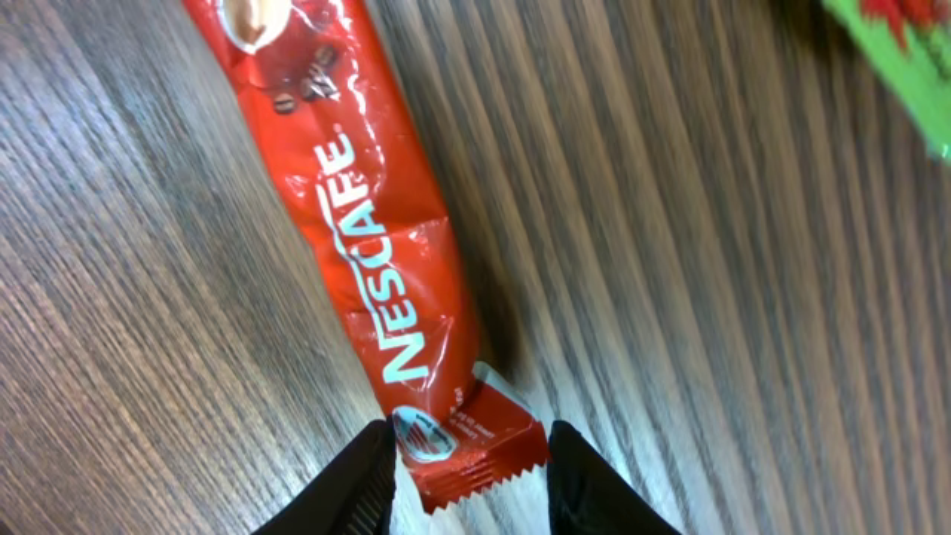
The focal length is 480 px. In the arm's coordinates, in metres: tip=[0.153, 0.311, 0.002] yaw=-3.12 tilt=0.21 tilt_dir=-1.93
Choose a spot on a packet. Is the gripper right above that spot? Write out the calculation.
Packet: pixel (294, 46)
Spot straight below the gripper: (469, 443)
Error right in the image ≈ -0.028 m
Error up in the image ≈ 0.072 m
Image right, in the arm's axes = (cos(yaw), sin(yaw)) = (cos(-3.12), sin(-3.12)) = (-1.000, -0.022)
Image up, in the arm's axes = (-sin(yaw), cos(yaw)) = (0.022, -1.000)
Move = error right · image right + error up · image up = -0.028 · (-1.000, -0.022) + 0.072 · (0.022, -1.000) = (0.030, -0.071) m
New position = tip + move = (0.153, 0.311) + (0.030, -0.071) = (0.183, 0.240) m
Length of the move = √(0.030² + (-0.071)²) = 0.077 m
Lined up (within 0.02 m)? 0.077 ≥ 0.02, so no
